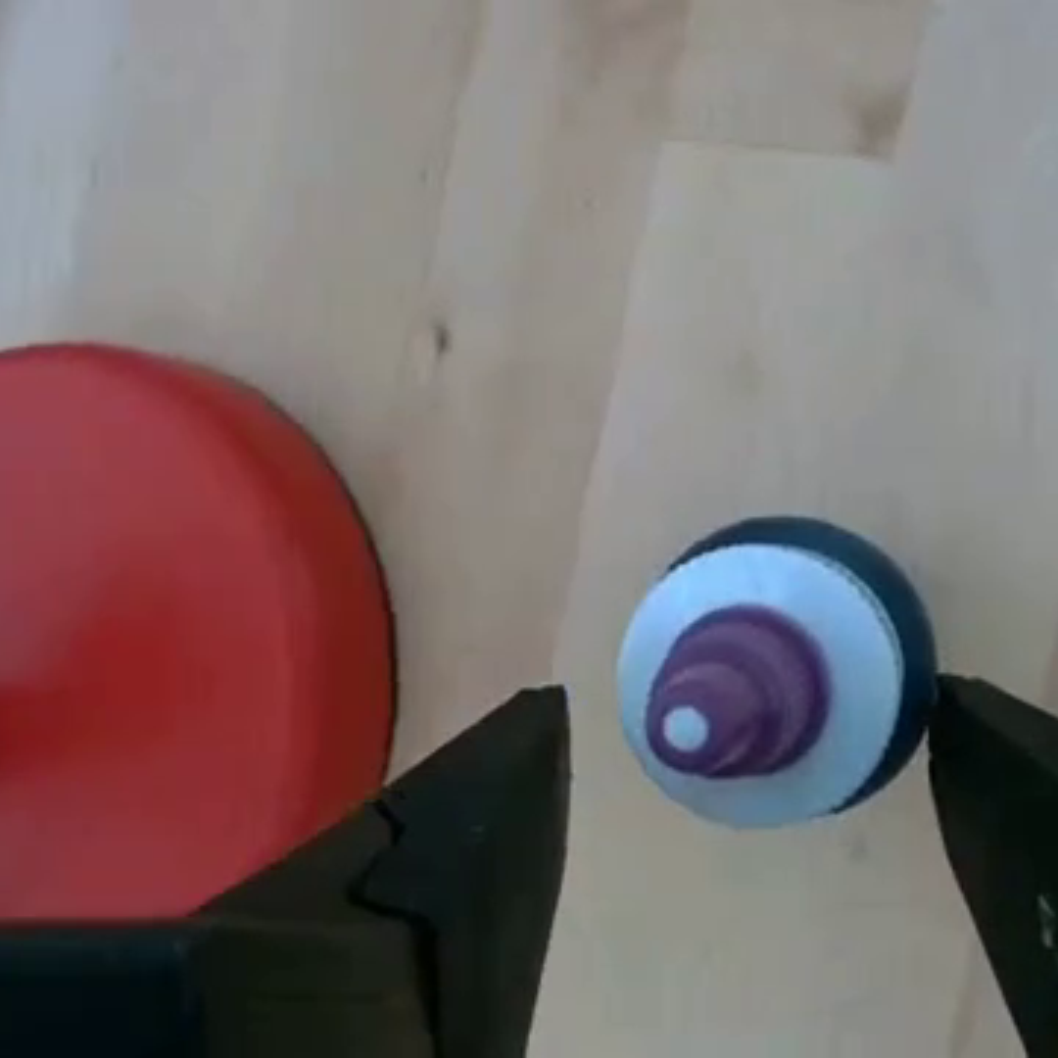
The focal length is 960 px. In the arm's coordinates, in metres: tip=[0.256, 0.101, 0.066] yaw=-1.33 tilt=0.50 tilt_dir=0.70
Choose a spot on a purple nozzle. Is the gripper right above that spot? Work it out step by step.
Purple nozzle: pixel (742, 686)
Going straight down, the gripper lands at: (742, 704)
Error right in the picture ≈ 0.003 m
Error up in the picture ≈ 0.003 m
Picture right, in the arm's axes = (cos(yaw), sin(yaw)) = (cos(-1.33), sin(-1.33)) = (0.238, -0.971)
Picture up, in the arm's axes = (-sin(yaw), cos(yaw)) = (0.971, 0.238)
Move = error right · picture right + error up · picture up = 0.003 · (0.238, -0.971) + 0.003 · (0.971, 0.238) = (0.004, -0.002) m
New position = tip + move = (0.256, 0.101) + (0.004, -0.002) = (0.260, 0.099) m
Length of the move = √(0.004² + (-0.002)²) = 0.004 m
Lined up (within 0.02 m)? 0.004 < 0.02, so yes
